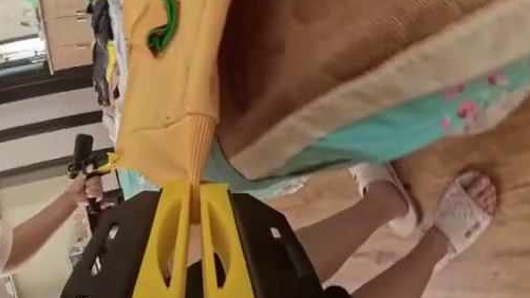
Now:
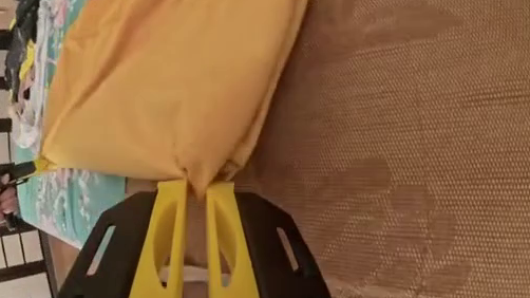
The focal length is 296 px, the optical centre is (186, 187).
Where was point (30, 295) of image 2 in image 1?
out of view
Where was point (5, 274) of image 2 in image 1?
hidden
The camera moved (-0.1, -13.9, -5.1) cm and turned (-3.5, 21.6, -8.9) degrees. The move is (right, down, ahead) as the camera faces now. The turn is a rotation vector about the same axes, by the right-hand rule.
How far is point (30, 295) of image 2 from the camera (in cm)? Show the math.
Same point in image 1: out of view, so can't triangulate
Depth by eye: about 294.0 cm
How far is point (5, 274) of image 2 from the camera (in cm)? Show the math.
Same point in image 1: hidden, so can't triangulate
Depth by eye: about 279.1 cm
